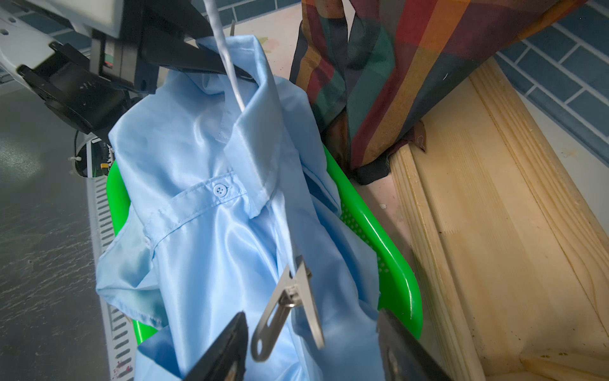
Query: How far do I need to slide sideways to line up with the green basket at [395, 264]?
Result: The side offset from the fingertips to the green basket at [395, 264] works out to 3.7 inches to the right.
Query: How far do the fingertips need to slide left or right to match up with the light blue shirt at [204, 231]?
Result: Seen from the wrist camera, the light blue shirt at [204, 231] is offset from the fingertips by 3.6 inches to the left.
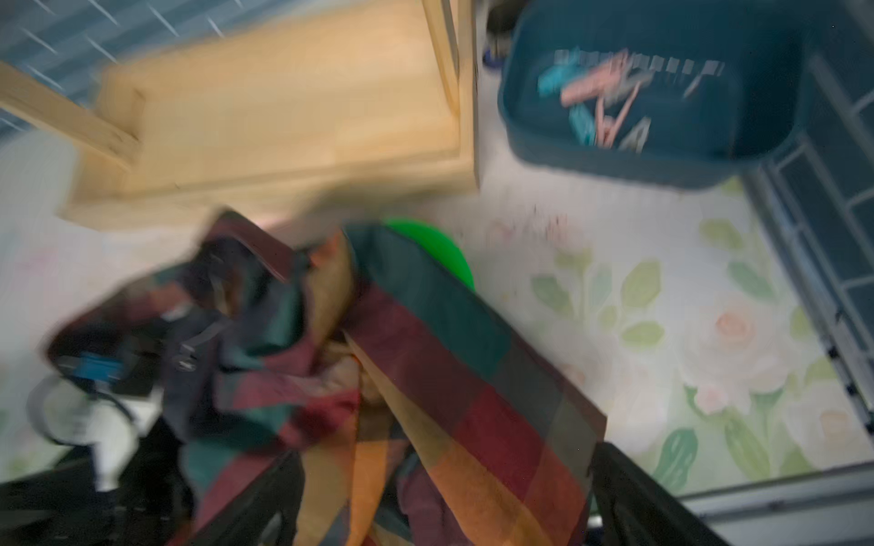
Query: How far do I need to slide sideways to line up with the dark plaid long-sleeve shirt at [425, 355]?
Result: The side offset from the fingertips to the dark plaid long-sleeve shirt at [425, 355] works out to 0.4 inches to the left.
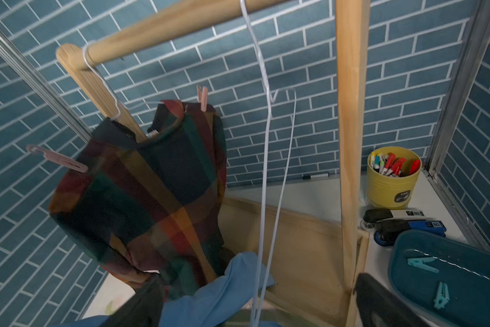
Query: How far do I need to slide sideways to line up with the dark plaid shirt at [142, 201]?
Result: The side offset from the fingertips to the dark plaid shirt at [142, 201] works out to 9.9 inches to the left.
